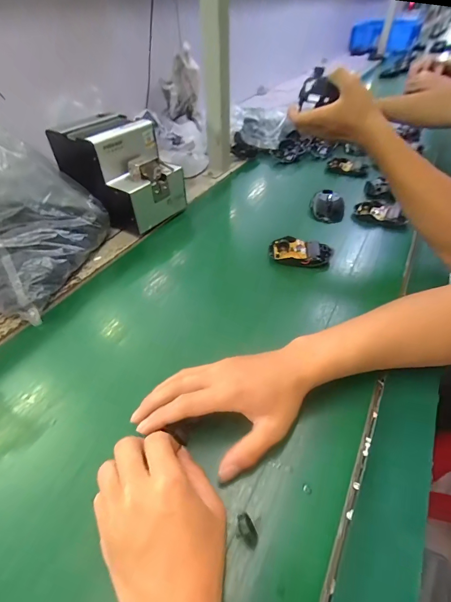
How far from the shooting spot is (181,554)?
0.195 metres

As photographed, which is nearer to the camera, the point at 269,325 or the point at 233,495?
the point at 233,495

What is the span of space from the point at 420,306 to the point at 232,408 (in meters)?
0.219

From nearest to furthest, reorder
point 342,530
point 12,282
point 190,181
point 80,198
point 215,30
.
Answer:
point 342,530 → point 12,282 → point 80,198 → point 215,30 → point 190,181

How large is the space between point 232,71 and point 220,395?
9.296 feet

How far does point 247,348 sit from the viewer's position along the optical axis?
53.8 centimetres

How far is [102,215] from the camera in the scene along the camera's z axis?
1.708 ft

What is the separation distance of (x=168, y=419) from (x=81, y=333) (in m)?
0.318

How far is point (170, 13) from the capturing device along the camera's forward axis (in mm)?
863

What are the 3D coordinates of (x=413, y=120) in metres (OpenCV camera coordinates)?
(0.504, -0.485, 0.851)

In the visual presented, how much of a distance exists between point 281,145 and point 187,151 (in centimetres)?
25.2

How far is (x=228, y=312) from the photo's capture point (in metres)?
0.536

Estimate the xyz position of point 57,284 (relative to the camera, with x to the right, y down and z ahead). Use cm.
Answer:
(-22.9, -2.3, 43.3)

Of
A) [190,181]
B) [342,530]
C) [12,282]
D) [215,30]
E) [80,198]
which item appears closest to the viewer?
[342,530]

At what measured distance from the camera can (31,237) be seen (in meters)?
0.429

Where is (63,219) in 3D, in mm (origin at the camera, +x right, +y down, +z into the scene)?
(-238, -120, 466)

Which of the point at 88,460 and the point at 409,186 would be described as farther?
the point at 88,460

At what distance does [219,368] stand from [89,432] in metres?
0.377

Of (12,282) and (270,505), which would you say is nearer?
(270,505)

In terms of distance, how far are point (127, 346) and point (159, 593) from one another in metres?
0.411

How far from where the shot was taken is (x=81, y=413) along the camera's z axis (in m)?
0.544

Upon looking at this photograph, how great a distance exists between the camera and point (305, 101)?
0.482 metres

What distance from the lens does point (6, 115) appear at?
57.7cm
